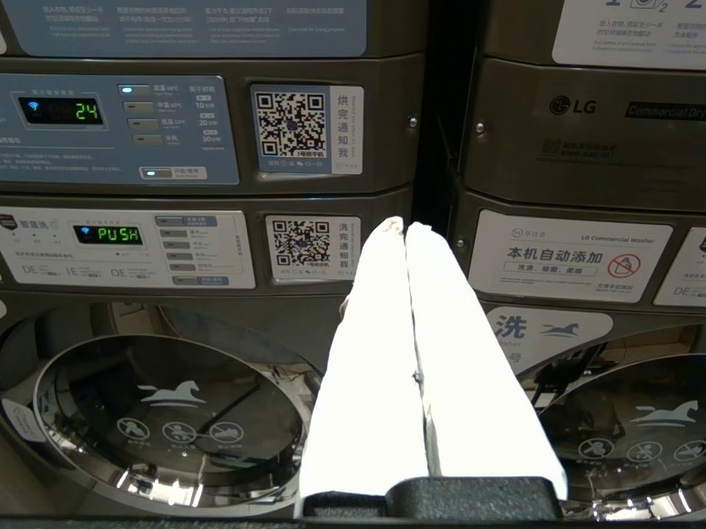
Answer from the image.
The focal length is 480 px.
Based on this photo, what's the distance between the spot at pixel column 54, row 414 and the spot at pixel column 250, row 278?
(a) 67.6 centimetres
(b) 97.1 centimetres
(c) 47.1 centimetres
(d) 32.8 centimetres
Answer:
c
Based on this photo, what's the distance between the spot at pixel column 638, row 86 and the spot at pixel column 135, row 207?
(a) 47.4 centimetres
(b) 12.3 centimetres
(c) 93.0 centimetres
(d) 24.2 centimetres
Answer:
a
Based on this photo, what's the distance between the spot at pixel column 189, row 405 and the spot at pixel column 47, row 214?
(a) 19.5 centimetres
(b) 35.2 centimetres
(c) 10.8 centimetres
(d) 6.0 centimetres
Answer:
b
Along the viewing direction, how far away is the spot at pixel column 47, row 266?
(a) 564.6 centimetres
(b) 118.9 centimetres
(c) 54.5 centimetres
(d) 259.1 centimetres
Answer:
c
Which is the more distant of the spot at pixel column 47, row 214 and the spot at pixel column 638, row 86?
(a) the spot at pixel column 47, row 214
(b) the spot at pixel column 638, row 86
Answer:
a
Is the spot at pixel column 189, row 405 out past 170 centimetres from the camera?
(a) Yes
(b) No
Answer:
b
